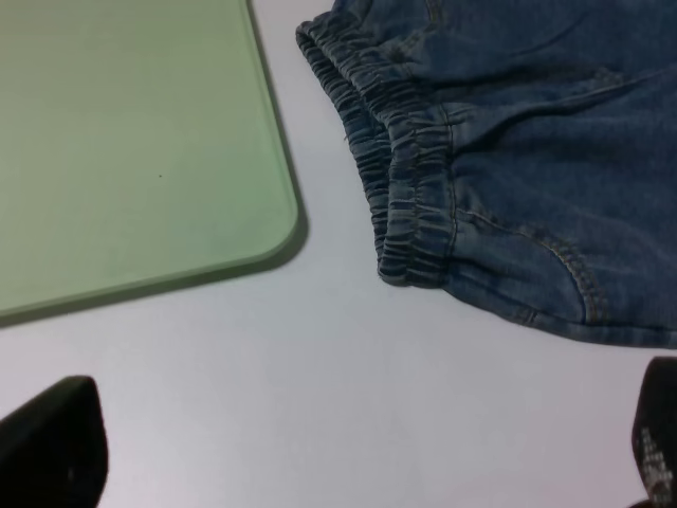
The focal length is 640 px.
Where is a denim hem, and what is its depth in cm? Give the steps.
Position in the image: (398, 132)
Opposite edges: (355, 158), (449, 125)
Size in the image = √((449 − 355)² + (158 − 125)²) = 100 px
Physical size ≈ 6.5 cm
Depth = focal length × physical size / size in the image = 640 × 6.5 / 100 = 41.6 cm
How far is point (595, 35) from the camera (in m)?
0.487
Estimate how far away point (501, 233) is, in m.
0.408
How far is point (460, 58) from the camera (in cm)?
46.7
